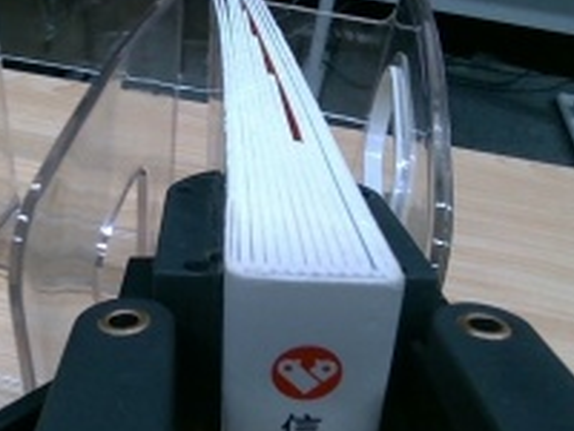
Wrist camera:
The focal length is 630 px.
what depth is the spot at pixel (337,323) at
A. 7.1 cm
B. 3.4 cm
A

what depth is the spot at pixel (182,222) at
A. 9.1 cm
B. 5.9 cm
A

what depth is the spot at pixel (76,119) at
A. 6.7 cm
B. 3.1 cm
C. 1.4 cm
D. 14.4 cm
D

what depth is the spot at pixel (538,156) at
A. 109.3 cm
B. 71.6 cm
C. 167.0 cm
C

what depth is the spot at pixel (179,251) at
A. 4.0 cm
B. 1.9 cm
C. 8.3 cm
C

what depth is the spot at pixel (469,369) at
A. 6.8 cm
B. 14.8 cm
A

